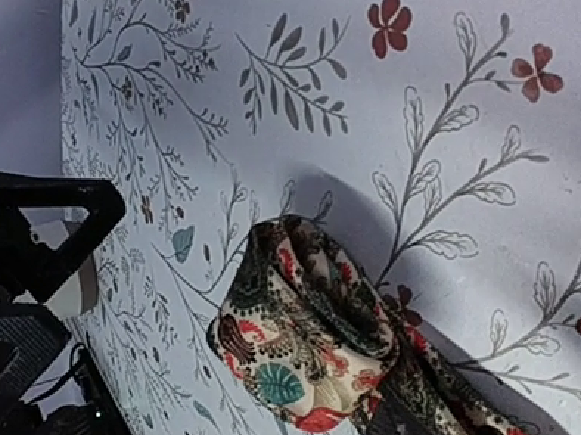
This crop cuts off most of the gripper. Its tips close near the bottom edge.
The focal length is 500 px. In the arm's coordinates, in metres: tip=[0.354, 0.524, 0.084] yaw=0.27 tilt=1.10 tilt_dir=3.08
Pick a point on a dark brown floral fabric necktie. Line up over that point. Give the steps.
Dark brown floral fabric necktie: pixel (303, 329)
Going straight down, the gripper lands at: (433, 338)
Gap right in the image: about -0.024 m
Gap up in the image: about 0.002 m
Image right, in the arm's axes = (cos(yaw), sin(yaw)) = (cos(0.27), sin(0.27)) = (0.964, 0.267)
Image up, in the arm's axes = (-sin(yaw), cos(yaw)) = (-0.267, 0.964)
Move = gap right * image right + gap up * image up = -0.024 * (0.964, 0.267) + 0.002 * (-0.267, 0.964) = (-0.024, -0.004) m
New position = tip + move = (0.354, 0.524) + (-0.024, -0.004) = (0.330, 0.520) m
Length of the move = sqrt((-0.024)^2 + (-0.004)^2) = 0.024 m
Lined up to begin with (within 0.02 m)? 0.024 >= 0.02, so no
